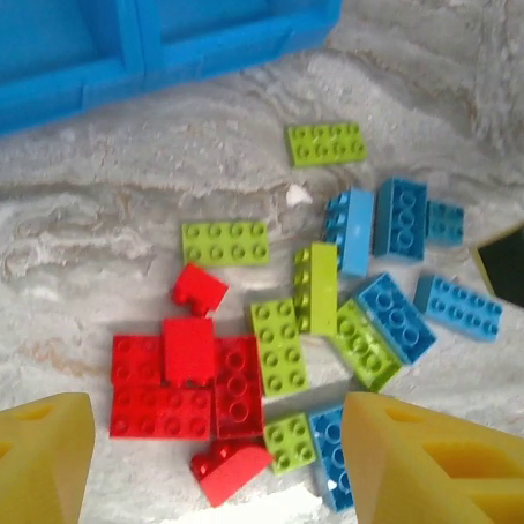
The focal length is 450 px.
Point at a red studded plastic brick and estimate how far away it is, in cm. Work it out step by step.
Location: (144, 411)
Endpoints: (111, 411), (212, 414)
Span in the image = sqrt((212 - 111)^2 + (414 - 411)^2) = 101 px
Physical span ≈ 6.4 cm
Depth = focal length * physical span / span in the image = 450 * 6.4 / 101 = 28.5 cm
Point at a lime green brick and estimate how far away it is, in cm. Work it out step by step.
Location: (289, 440)
Endpoints: (282, 419), (296, 468)
Span in the image = sqrt((296 - 282)^2 + (468 - 419)^2) = 51 px
Physical span ≈ 3.2 cm
Depth = focal length * physical span / span in the image = 450 * 3.2 / 51 = 28.2 cm
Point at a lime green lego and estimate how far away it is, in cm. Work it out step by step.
Location: (211, 244)
Endpoints: (182, 242), (268, 242)
Span in the image = 268 - 182 = 86 px
Physical span ≈ 6.3 cm
Depth = focal length * physical span / span in the image = 450 * 6.3 / 86 = 33.0 cm
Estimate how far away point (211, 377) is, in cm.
29.5
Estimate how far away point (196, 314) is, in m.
0.307
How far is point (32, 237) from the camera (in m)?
0.310
